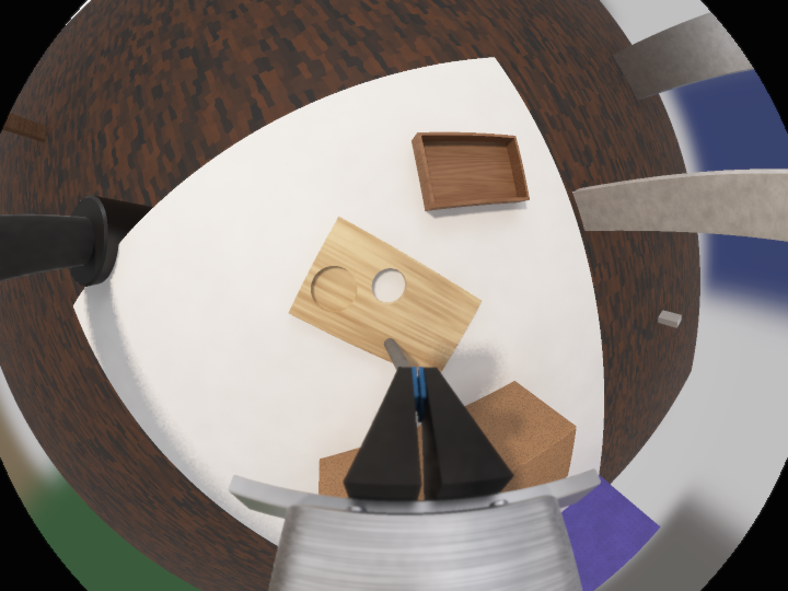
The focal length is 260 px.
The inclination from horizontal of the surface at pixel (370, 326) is 0°.
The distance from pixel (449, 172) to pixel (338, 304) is 0.14 m.
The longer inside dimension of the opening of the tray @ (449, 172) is 0.09 m.
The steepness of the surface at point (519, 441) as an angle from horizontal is 90°.
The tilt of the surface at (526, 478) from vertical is 90°.
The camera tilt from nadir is 15°.
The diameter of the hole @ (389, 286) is 0.03 m.
